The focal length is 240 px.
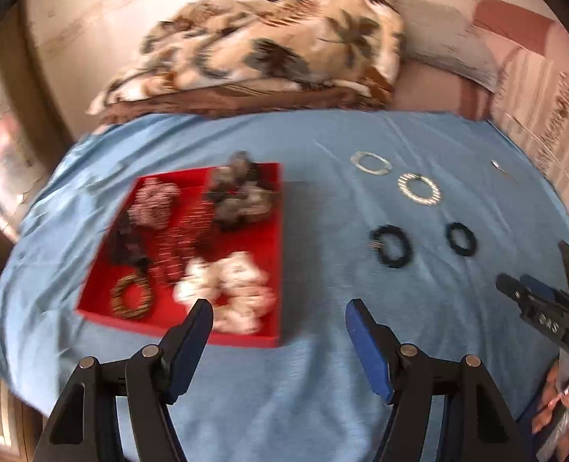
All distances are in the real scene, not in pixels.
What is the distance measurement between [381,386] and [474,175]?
465 mm

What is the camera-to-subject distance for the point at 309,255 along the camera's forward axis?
26.4cm

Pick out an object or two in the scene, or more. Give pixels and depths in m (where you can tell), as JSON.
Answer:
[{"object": "white scrunchie", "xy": [228, 286], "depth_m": 0.208}, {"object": "brown beaded bangle", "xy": [131, 296]}, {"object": "red tray", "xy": [258, 248], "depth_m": 0.269}, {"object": "blue cloth", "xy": [320, 367], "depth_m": 0.183}, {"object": "folded floral blanket", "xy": [266, 48], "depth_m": 0.398}, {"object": "grey pillow", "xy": [447, 40]}]

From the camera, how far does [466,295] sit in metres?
0.210

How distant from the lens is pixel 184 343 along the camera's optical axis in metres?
0.077

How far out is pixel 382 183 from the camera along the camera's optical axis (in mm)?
336

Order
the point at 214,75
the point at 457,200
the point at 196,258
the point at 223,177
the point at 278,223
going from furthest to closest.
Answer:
the point at 214,75, the point at 457,200, the point at 223,177, the point at 278,223, the point at 196,258

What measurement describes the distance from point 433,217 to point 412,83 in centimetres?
44.6

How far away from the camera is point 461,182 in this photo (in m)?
0.330

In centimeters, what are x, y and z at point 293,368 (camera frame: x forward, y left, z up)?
(18.4, -0.9, -12.1)

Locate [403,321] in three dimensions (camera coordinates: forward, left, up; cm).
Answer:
(20.3, -11.9, -8.9)

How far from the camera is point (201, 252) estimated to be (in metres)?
0.229

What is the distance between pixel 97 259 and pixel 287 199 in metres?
0.270

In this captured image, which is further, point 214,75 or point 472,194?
point 214,75

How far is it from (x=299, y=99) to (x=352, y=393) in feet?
1.847

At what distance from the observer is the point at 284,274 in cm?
25.0

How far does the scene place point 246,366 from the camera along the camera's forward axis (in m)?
0.186

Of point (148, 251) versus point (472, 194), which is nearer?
point (148, 251)
